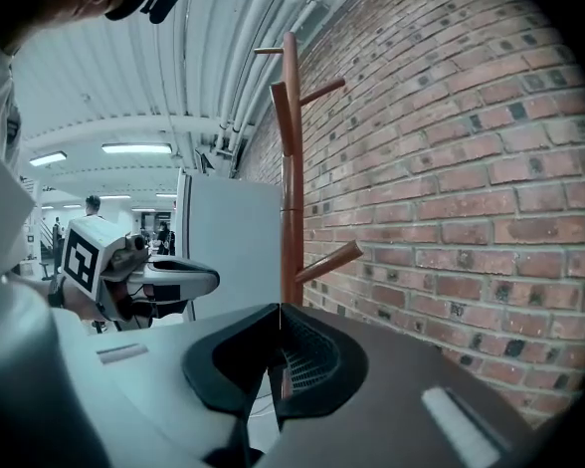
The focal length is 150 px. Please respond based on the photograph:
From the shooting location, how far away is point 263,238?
79.0 centimetres

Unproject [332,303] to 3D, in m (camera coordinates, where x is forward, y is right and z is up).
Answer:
(0.582, 0.169, -0.286)

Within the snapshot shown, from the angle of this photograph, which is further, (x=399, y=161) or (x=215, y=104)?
(x=215, y=104)

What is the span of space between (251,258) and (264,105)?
66.35 inches

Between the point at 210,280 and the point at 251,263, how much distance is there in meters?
0.620

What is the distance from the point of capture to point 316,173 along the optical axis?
66.5 centimetres

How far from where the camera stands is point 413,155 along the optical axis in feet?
1.007

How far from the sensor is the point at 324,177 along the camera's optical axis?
0.620 meters

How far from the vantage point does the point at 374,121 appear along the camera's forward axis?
388mm

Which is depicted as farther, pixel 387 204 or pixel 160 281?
pixel 387 204

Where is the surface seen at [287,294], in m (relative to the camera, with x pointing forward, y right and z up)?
(0.191, -0.007, -0.080)

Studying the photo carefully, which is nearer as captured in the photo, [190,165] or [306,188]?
[306,188]

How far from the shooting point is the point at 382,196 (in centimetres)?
40.1

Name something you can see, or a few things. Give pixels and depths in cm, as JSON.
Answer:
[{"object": "peg", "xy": [328, 263], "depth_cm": 16.0}, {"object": "pole", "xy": [291, 163], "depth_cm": 19.2}]

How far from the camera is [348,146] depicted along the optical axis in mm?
495

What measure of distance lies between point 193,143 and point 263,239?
9.068 ft

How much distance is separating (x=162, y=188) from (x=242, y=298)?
4933mm

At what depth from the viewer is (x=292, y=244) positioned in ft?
0.627
